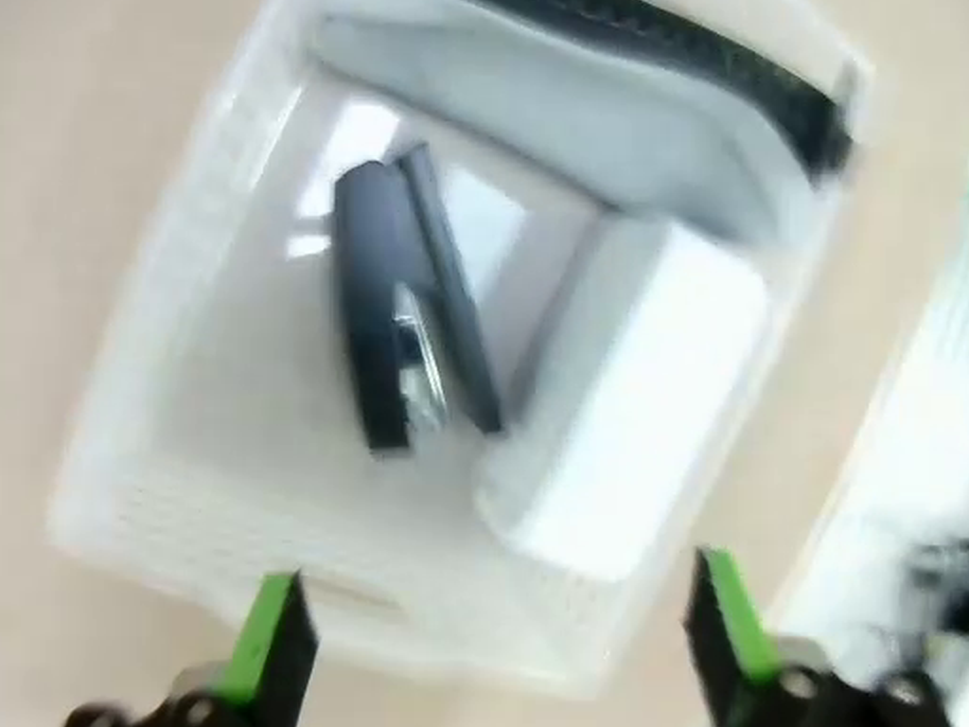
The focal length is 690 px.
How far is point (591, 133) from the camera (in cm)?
22.7
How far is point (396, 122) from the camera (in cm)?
25.8
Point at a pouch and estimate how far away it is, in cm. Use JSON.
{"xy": [597, 63], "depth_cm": 18.1}
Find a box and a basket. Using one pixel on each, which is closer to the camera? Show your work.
Box: pixel (634, 392), depth: about 23.0 cm
Basket: pixel (201, 515), depth: about 25.5 cm
Depths: 23.0 < 25.5
Answer: box
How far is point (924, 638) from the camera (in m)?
0.613
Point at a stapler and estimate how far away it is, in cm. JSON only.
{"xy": [398, 307], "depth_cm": 25.0}
